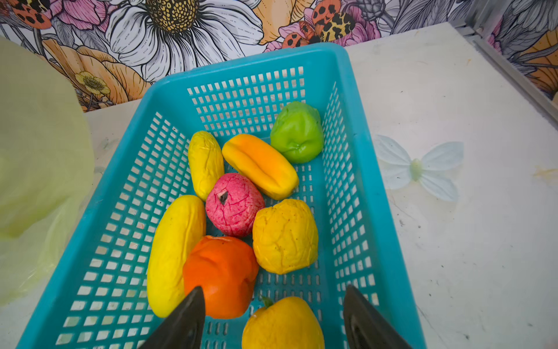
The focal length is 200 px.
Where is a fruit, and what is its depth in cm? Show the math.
Pixel: (232, 205)
Edges: (221, 230), (248, 179)
Apparent size = √((248 - 221)² + (230 - 179)²) = 58 px
Real size ≈ 6.1 cm
Distance = focal length × real size / apparent size = 200 × 6.1 / 58 = 21.0 cm
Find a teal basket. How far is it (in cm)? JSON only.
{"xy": [252, 60], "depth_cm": 24.7}
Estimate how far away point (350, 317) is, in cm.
8.1
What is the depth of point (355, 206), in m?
0.156
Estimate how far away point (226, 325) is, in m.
0.208
